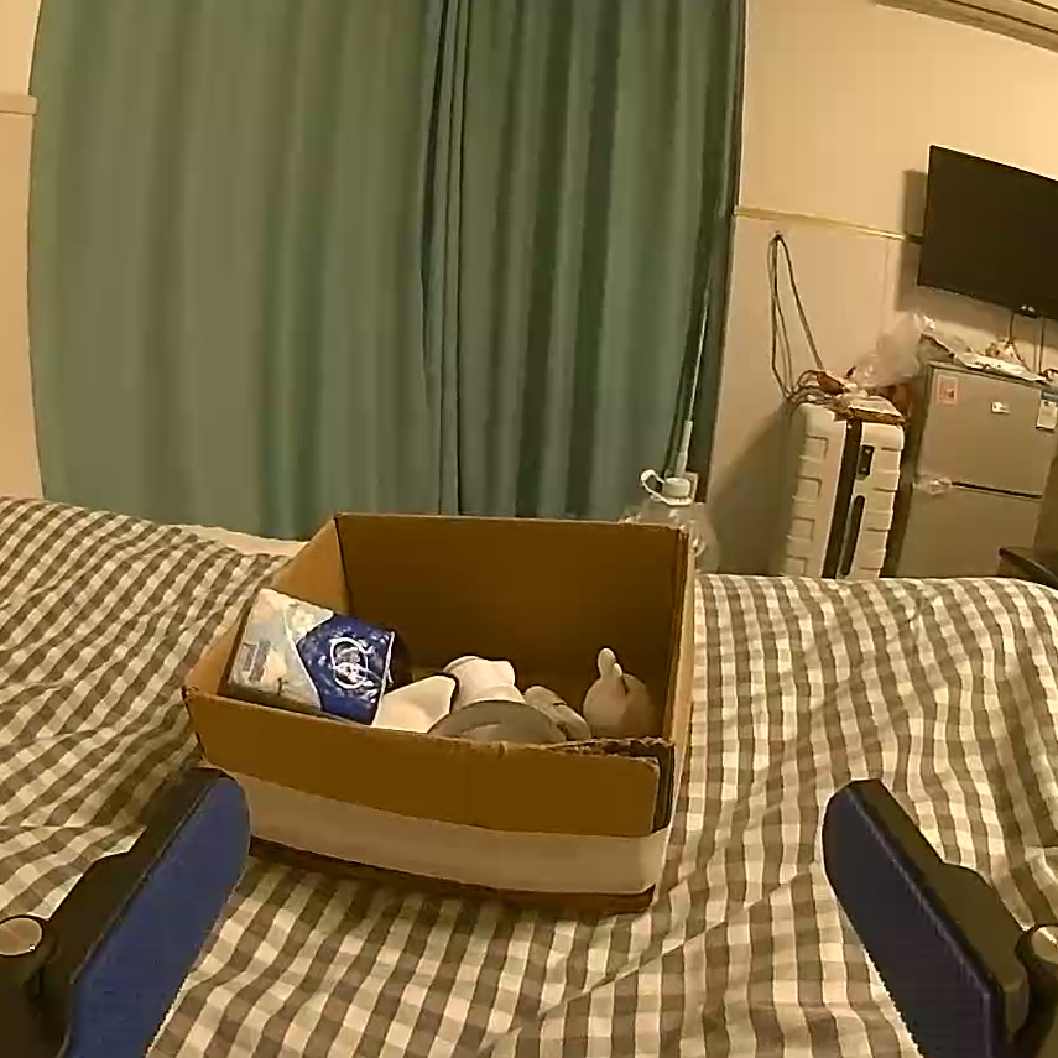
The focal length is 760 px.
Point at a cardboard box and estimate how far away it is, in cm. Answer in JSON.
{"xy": [571, 822], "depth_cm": 30.4}
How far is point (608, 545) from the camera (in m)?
0.451
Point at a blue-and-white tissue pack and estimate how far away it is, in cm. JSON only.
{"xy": [302, 655], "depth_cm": 35.8}
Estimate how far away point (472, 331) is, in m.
2.404
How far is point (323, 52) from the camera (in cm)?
143.7
